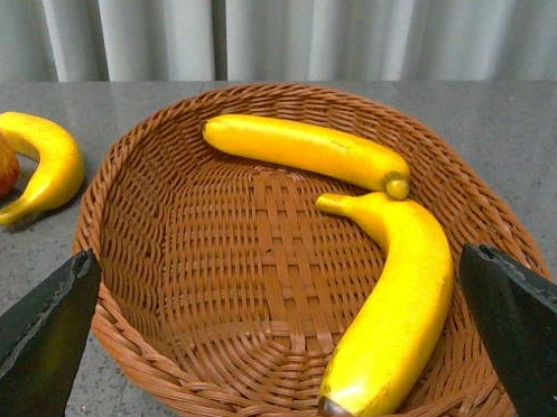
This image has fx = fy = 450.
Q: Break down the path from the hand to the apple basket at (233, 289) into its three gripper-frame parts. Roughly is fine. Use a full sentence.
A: The TCP reaches the apple basket after a tool-frame translation of 1 cm to the left, 15 cm down and 13 cm forward.
